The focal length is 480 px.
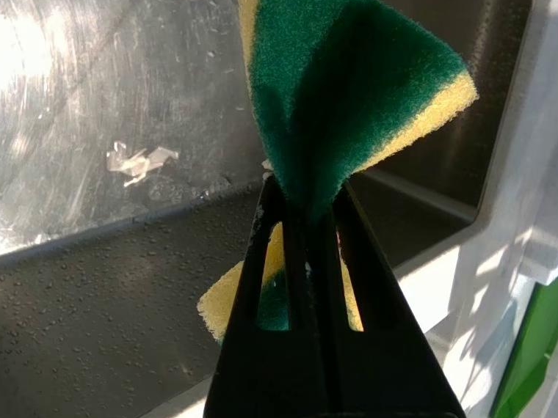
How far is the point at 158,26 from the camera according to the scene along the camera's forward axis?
1.370 feet

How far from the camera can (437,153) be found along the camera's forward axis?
0.548 m

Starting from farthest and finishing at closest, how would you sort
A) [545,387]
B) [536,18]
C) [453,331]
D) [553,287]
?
[545,387] → [553,287] → [453,331] → [536,18]

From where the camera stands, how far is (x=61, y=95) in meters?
0.380

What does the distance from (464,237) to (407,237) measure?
0.210ft

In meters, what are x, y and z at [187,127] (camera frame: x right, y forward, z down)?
(-0.090, 0.471, -0.081)

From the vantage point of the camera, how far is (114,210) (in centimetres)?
44.6

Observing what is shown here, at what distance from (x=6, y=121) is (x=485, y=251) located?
1.635 ft

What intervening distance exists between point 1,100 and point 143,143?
125mm

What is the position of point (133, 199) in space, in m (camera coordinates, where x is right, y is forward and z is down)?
(-0.139, 0.455, -0.009)

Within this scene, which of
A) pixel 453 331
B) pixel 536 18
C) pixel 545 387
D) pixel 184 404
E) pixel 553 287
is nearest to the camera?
pixel 184 404

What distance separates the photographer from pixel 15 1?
338mm

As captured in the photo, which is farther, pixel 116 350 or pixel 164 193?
pixel 164 193

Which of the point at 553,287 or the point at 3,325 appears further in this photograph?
the point at 553,287

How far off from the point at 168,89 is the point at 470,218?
0.350 m

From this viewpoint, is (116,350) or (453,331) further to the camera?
(453,331)

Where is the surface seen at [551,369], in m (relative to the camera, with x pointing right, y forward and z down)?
(0.636, 1.135, 0.376)

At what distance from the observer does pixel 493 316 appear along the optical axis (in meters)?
0.691

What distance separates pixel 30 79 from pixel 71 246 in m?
0.146

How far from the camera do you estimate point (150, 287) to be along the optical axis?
0.392 meters

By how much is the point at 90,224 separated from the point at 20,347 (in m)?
0.137

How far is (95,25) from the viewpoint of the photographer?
0.380 metres

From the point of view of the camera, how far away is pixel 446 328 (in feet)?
1.843
